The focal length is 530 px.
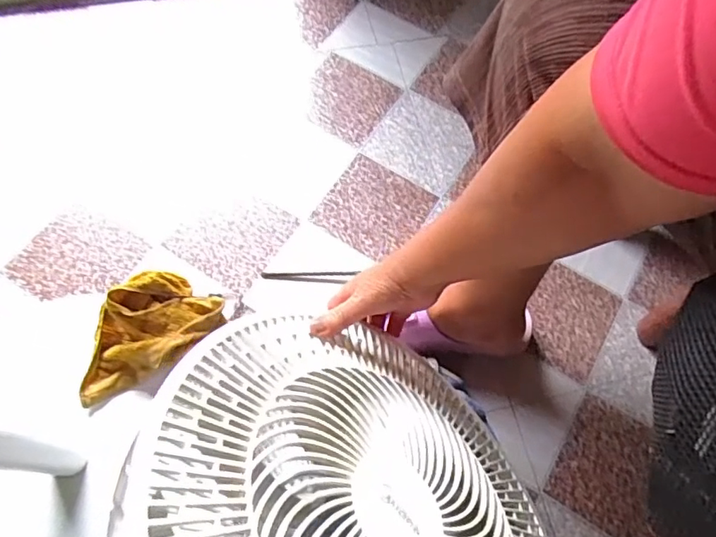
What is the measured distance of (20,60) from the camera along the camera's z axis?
830 mm

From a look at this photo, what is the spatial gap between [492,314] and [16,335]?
0.560 meters

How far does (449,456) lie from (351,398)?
107mm

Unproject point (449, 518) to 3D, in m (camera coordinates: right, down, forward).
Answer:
(0.074, 0.203, 0.431)

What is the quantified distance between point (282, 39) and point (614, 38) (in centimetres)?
70.9

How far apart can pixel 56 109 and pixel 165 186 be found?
20.6 centimetres

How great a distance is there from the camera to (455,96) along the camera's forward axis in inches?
17.61

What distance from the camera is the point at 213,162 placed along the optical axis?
94.6 cm

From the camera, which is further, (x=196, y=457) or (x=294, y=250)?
(x=294, y=250)

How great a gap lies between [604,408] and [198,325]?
0.495 m

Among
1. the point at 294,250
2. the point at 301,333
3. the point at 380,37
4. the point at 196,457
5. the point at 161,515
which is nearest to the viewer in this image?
the point at 161,515

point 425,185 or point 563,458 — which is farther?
point 425,185

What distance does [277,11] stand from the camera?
33.84 inches

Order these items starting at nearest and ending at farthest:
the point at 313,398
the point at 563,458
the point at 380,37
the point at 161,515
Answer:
the point at 161,515, the point at 313,398, the point at 563,458, the point at 380,37

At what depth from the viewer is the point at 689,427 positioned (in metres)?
0.263

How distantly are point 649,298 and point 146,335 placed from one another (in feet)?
2.094

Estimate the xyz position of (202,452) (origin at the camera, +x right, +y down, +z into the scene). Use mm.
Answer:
(-101, 119, 343)

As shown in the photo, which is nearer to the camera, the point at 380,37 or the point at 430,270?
the point at 430,270

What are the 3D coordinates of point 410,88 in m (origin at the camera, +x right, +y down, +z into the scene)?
(0.082, -0.281, 0.829)

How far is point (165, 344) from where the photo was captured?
56.3 cm

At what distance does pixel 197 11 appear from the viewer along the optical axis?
2.829 feet

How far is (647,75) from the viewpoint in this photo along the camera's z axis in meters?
0.222

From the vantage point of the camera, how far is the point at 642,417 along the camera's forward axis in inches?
25.52
